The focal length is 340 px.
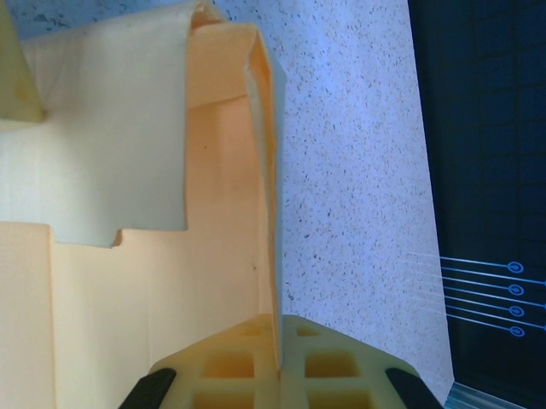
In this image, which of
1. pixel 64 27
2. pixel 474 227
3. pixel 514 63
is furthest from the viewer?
pixel 474 227

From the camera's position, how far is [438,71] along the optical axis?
39.2 cm

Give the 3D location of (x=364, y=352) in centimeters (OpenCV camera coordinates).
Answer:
(1.9, 3.0, 6.9)

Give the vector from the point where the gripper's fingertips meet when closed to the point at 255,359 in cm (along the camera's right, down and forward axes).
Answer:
(-0.5, -0.3, -2.4)

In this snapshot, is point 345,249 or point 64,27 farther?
point 345,249

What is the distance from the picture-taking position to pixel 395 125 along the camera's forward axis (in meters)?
0.352

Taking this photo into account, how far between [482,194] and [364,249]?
21.4cm

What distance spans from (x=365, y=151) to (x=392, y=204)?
80mm

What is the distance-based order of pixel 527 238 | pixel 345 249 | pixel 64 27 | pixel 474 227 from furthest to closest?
1. pixel 474 227
2. pixel 527 238
3. pixel 345 249
4. pixel 64 27

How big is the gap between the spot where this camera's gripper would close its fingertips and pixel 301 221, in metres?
0.160

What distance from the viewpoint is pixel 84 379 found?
5.69 inches

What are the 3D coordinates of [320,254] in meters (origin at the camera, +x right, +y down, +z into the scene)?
(0.037, 0.037, 0.269)

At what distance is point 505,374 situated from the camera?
0.518m

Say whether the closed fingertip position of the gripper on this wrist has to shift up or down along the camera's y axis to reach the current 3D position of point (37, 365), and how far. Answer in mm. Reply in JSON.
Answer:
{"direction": "down", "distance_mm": 30}

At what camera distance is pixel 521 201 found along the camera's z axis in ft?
1.305

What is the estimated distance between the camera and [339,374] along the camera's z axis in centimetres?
7.2

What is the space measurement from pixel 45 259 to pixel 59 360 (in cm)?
4.4

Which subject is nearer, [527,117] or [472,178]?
[527,117]

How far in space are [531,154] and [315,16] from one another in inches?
11.70

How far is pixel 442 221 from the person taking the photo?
0.475 meters

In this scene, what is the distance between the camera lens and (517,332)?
475mm

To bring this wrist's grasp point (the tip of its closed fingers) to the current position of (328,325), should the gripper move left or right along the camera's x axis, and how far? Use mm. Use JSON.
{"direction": "right", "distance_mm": 45}

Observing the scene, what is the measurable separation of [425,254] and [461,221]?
76mm

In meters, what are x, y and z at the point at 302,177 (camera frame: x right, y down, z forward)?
(0.021, -0.022, 0.248)

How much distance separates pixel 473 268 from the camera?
47.6cm

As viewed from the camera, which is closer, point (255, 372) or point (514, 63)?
point (255, 372)

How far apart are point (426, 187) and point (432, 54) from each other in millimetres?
159
